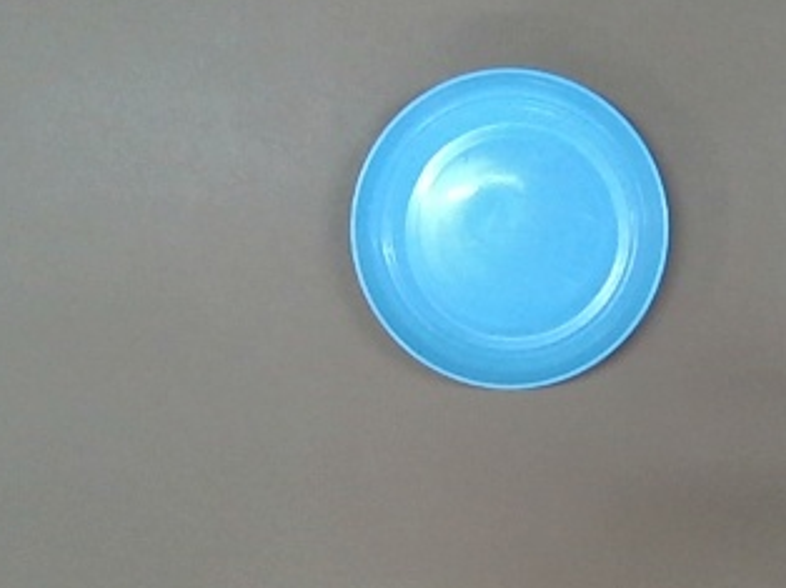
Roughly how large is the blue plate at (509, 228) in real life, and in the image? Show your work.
Real size ≈ 20.2 cm
Opposite edges: (397, 342), (623, 115)
Size in the image = √((623 − 397)² + (342 − 115)²) = 320 px
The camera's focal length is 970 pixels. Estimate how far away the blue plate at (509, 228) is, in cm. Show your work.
Distance from the camera = focal length × real size ÷ size in the image = 970 × 20.2 ÷ 320 = 61.2 cm
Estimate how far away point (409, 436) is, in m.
0.653
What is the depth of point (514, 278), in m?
0.634
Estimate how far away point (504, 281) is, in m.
0.634
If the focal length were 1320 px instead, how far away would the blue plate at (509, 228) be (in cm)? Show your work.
Distance from the camera = focal length × real size ÷ size in the image = 1320 × 20.2 ÷ 320 = 83.3 cm
